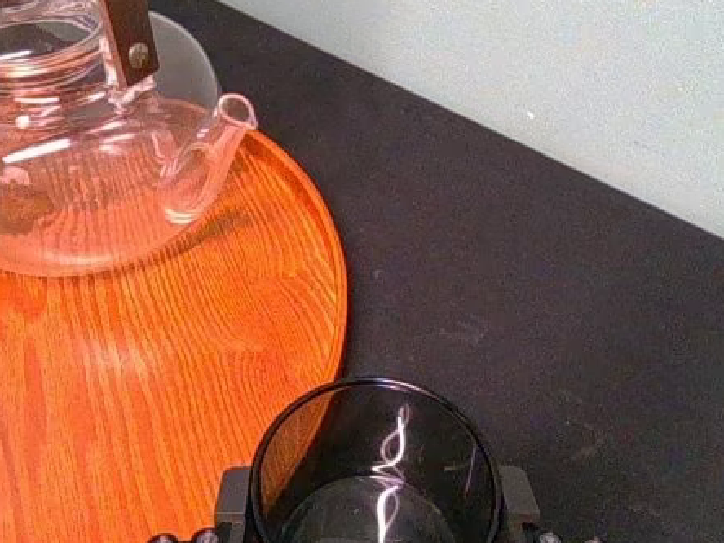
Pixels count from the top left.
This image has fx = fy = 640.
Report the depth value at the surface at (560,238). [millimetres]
Roughly 321 mm from the viewpoint.
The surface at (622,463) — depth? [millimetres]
Looks like 235 mm.
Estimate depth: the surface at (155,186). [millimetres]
Roughly 262 mm.
